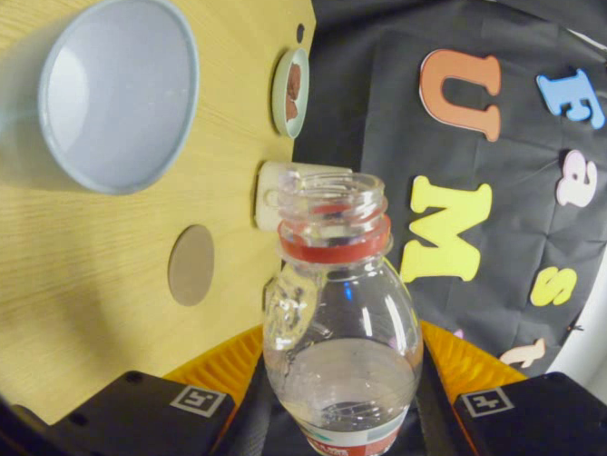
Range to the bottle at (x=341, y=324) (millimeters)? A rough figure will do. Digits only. 94
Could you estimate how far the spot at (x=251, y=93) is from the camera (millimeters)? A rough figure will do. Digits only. 388
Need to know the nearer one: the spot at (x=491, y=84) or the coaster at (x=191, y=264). coaster at (x=191, y=264)
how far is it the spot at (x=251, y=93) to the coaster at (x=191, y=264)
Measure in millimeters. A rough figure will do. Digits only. 283
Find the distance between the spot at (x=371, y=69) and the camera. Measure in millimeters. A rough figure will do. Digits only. 735
